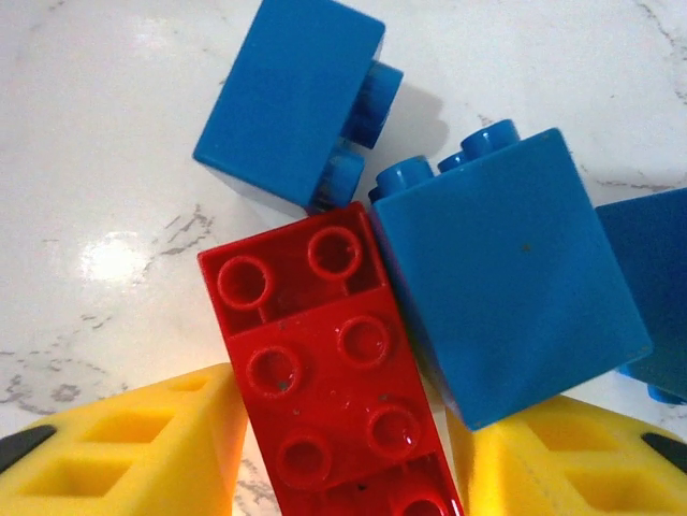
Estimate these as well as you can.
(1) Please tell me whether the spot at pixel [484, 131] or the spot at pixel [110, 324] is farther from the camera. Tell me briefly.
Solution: the spot at pixel [110, 324]
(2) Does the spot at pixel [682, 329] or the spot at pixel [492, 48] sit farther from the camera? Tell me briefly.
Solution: The spot at pixel [492, 48] sits farther back.
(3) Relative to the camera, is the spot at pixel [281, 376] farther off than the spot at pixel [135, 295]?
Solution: nope
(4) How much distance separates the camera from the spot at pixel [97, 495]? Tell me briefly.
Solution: Maybe 61 mm.
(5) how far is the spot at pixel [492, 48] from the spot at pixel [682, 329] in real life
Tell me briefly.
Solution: Around 70 mm.
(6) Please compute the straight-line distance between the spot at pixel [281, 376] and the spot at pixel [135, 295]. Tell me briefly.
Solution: Around 43 mm.
